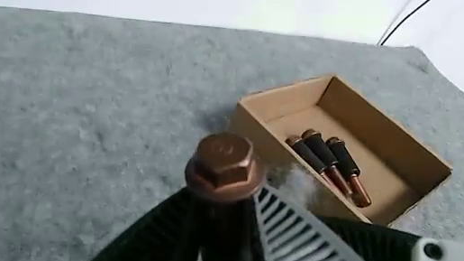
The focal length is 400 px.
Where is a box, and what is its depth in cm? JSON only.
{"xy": [282, 91], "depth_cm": 38.9}
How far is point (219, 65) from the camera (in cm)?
44.7
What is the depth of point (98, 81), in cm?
35.6
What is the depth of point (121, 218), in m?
0.265
